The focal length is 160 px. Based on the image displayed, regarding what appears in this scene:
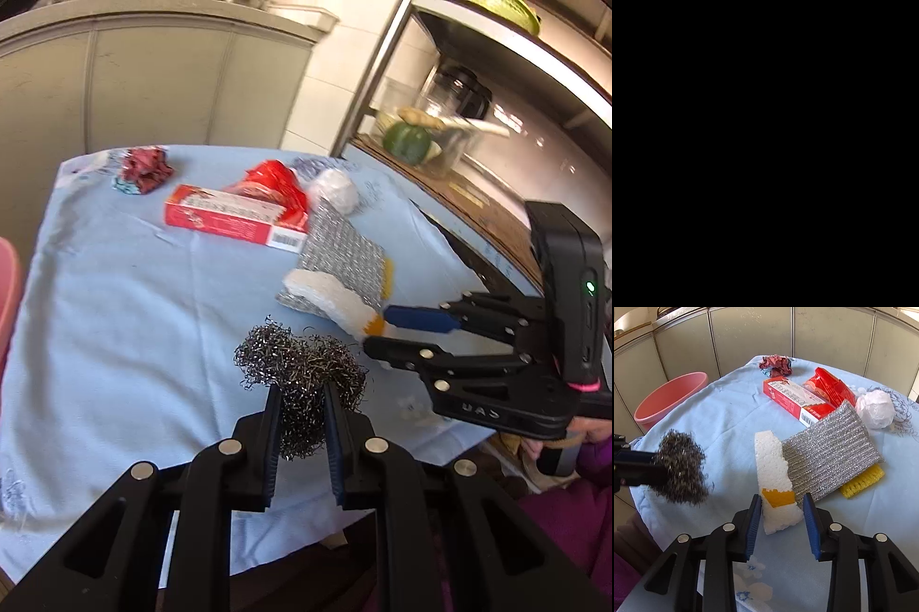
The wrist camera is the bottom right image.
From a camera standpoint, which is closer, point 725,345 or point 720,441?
point 720,441

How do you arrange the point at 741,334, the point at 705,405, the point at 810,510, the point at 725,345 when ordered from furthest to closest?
1. the point at 725,345
2. the point at 741,334
3. the point at 705,405
4. the point at 810,510

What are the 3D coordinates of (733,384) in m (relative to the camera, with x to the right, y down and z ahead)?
(-0.075, -0.160, 0.302)

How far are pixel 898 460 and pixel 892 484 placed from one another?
0.046 meters

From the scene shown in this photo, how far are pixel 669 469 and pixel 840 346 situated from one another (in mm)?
816

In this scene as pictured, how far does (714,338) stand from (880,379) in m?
0.919

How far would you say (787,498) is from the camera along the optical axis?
0.122 metres

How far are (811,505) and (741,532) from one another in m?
0.050

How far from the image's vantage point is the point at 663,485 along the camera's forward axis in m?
0.104

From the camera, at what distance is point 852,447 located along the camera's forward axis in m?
0.149

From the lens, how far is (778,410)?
232mm

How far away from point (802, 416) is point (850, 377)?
0.197m

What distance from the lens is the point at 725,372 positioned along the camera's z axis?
0.741m

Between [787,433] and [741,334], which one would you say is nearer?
[787,433]

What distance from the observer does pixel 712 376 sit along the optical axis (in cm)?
75.8

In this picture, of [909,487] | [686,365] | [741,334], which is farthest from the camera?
[686,365]

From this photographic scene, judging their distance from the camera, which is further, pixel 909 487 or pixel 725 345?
pixel 725 345

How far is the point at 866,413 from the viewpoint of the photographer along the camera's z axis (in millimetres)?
178

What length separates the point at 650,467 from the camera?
9.3cm

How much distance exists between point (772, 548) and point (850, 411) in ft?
0.562

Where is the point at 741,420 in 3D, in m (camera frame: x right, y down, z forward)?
(-0.037, -0.058, 0.224)

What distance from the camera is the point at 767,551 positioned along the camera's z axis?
0.383ft

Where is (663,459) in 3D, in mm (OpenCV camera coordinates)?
(-83, 0, 106)
